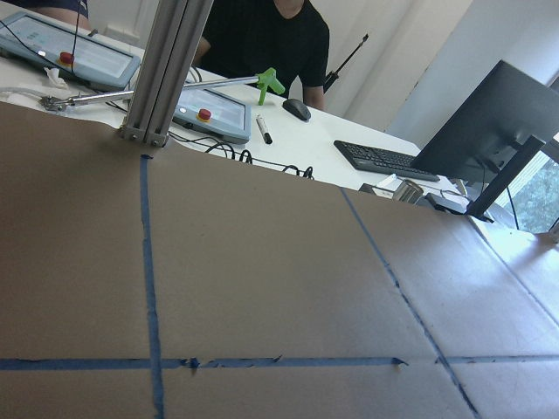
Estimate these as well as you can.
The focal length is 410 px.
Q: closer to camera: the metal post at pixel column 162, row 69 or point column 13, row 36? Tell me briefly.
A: Pretty sure it's the metal post at pixel column 162, row 69.
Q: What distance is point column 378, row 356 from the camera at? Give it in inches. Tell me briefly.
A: The depth is 20.2 inches.
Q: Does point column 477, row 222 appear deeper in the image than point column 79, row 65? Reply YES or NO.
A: YES
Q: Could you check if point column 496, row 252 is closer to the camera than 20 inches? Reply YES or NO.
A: NO
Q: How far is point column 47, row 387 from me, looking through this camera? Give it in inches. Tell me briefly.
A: Around 12.6 inches.
